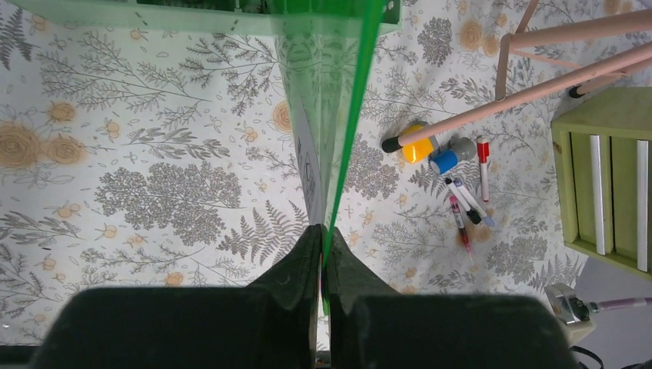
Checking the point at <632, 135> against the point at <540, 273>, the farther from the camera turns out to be the point at <540, 273>.
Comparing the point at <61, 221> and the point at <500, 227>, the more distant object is the point at <500, 227>.
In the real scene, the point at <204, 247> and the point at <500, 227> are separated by 0.50m, point to point.
